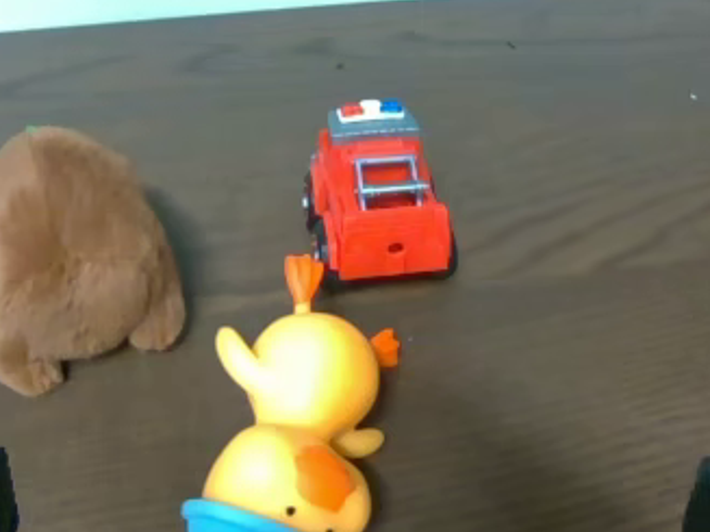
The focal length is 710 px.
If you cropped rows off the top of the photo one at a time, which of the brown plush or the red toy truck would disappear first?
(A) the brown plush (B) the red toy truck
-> B
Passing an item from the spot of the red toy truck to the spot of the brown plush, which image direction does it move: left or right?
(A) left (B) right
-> A
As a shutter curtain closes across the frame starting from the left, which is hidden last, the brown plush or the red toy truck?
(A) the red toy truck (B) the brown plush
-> A
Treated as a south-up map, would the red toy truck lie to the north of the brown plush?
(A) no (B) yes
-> A
